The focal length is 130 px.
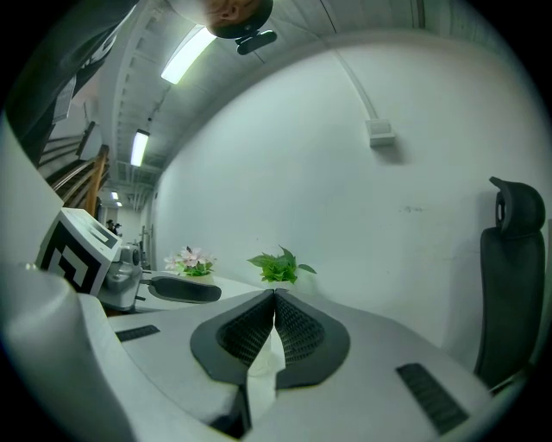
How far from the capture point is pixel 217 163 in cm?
84.6

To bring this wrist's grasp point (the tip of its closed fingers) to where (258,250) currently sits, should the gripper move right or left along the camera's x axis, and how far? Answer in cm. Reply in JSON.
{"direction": "left", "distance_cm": 7.6}

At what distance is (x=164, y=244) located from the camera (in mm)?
1528

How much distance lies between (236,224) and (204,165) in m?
0.702

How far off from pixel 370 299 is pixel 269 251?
0.405m

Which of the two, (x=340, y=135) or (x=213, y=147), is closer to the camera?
(x=340, y=135)

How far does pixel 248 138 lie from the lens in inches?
27.07

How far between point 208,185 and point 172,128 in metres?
1.839

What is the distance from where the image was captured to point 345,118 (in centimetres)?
39.9

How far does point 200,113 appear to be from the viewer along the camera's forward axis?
54.06 inches

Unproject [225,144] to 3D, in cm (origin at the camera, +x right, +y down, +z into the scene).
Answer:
(-37.0, -55.6, 82.5)

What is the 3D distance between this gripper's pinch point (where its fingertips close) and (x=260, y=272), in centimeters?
47.4

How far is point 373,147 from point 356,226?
28.0cm

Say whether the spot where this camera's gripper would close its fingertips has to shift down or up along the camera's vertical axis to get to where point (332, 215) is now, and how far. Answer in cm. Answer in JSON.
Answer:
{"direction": "up", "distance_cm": 7.4}

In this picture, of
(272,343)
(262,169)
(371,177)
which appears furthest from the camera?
(262,169)

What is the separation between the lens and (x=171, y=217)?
1379mm

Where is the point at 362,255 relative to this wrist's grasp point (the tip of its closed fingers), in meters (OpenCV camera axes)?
(0.269, 0.052, 0.244)

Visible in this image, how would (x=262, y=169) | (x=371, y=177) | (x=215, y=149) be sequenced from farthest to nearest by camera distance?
(x=215, y=149)
(x=262, y=169)
(x=371, y=177)

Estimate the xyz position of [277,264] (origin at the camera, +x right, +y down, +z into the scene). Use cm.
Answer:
(0.1, 13.8, 40.6)

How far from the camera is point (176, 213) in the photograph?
1.260 meters

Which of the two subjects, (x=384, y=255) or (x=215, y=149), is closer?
(x=384, y=255)

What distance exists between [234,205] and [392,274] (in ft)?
2.427

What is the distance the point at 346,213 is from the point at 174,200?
5.869 ft

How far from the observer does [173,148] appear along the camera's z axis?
191.8cm

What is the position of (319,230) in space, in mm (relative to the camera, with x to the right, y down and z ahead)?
(146, 29, 432)

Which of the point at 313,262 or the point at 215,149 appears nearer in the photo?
the point at 313,262

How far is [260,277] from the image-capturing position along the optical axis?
544 millimetres
